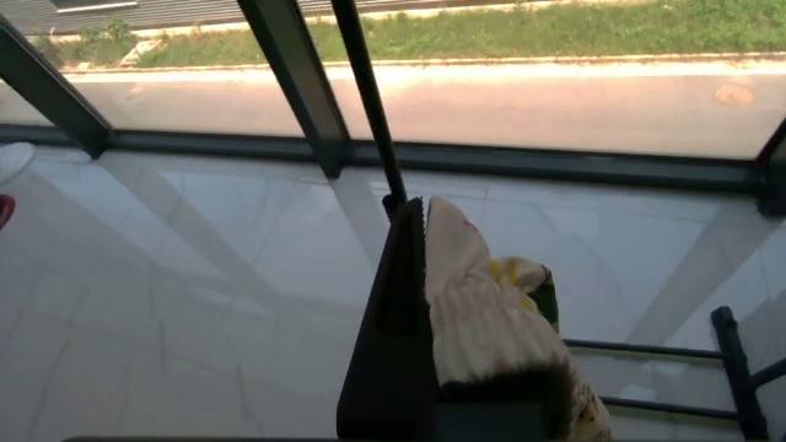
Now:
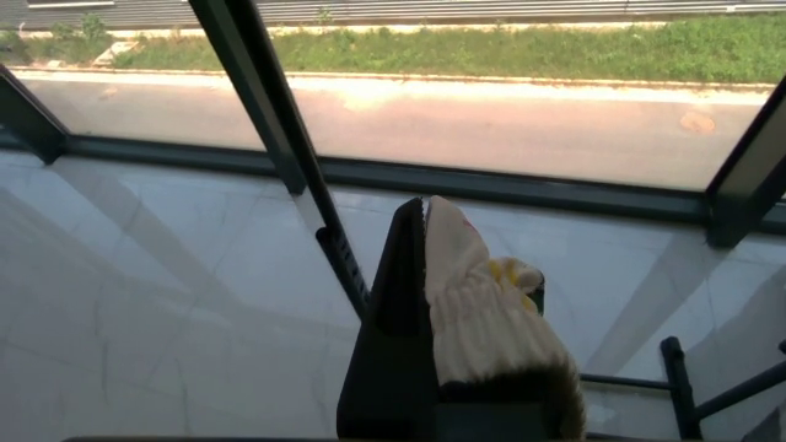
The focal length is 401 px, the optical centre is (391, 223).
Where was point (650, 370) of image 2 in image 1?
[700, 339]
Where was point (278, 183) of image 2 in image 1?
[315, 168]
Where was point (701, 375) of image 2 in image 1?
[756, 343]
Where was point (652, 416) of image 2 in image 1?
[704, 385]
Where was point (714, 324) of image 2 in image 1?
[767, 293]
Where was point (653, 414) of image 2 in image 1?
[705, 383]
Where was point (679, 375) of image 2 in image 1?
[732, 344]
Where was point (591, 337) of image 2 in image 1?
[637, 308]
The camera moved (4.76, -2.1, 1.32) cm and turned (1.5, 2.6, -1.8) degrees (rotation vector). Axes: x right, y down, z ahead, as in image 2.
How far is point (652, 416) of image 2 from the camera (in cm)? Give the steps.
Same point in image 1: (704, 385)
Lens distortion: small
Without the rotation = (704, 385) rotated by (-1.5, -2.6, 1.8) degrees = (674, 401)
Parallax in x = 674 - 652 = 22 px
Pixels from centre = 674 - 391 = 283 px
Depth = (focal length × move right - pixels from centre × move ahead) / parallax = (401 × 4.76 - 283 × 1.32) / 22 = (1908.76 - 373.56) / 22 = 1535.2 / 22 = 69.8 cm
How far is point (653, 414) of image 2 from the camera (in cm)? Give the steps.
Same point in image 1: (705, 383)
Lens distortion: small
Without the rotation = (705, 383) rotated by (-1.5, -2.6, 1.8) degrees = (675, 399)
Parallax in x = 675 - 653 = 22 px
Pixels from centre = 675 - 391 = 284 px
Depth = (focal length × move right - pixels from centre × move ahead) / parallax = (401 × 4.76 - 284 × 1.32) / 22 = (1908.76 - 374.88) / 22 = 1533.88 / 22 = 69.7 cm
